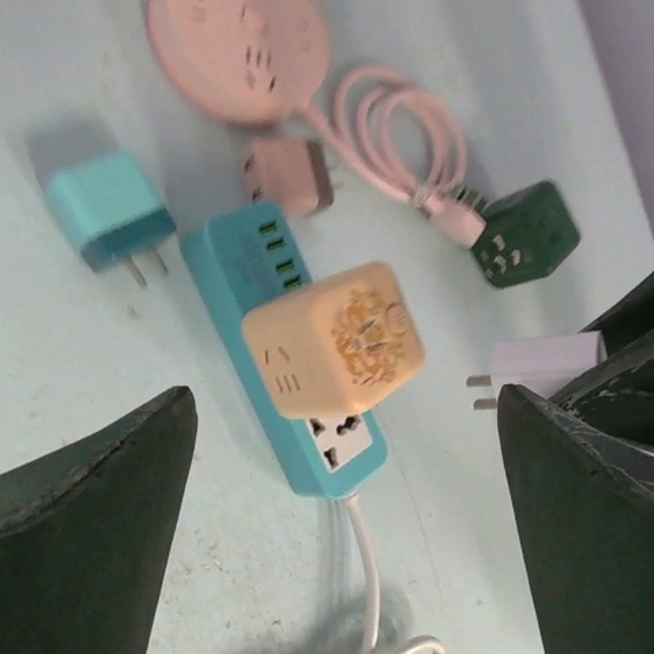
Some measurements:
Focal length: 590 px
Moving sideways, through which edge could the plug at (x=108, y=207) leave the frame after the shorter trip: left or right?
left

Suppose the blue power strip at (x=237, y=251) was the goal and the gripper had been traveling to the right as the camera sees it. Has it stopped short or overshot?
overshot

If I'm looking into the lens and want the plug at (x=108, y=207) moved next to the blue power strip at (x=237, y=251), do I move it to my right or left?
left

